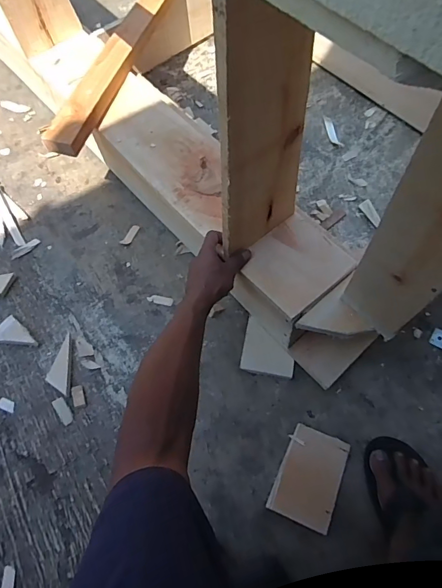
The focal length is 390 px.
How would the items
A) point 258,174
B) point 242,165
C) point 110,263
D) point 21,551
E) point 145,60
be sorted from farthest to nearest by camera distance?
point 145,60 > point 110,263 > point 21,551 > point 258,174 > point 242,165

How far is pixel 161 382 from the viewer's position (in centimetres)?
38.8

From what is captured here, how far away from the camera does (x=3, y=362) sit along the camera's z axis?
29.71 inches

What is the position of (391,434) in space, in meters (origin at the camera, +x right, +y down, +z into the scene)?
(0.306, 0.252, 0.693)

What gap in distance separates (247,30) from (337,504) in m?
0.67

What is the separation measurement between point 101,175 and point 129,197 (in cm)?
9.9

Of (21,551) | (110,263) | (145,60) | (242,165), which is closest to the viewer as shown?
(242,165)

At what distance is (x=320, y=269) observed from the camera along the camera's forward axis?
627 mm

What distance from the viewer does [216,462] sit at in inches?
26.58

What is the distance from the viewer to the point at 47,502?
65.2 centimetres

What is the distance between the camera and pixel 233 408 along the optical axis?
2.354ft

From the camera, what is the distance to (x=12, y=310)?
80.5 centimetres

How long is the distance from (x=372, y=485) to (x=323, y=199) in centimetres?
59.9

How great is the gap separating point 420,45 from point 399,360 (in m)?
0.66

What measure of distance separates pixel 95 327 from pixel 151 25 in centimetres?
68.3

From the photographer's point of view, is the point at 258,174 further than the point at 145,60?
No

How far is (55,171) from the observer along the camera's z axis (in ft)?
3.14

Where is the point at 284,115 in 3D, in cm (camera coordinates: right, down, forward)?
(7.2, -20.2, 43.5)

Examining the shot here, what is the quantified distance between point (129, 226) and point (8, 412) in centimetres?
45.6

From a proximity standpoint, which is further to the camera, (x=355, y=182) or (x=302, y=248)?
(x=355, y=182)

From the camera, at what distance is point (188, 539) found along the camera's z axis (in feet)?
0.85

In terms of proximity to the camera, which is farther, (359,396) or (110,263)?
(110,263)

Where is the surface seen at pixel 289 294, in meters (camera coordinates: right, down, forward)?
(0.109, 0.000, 0.613)
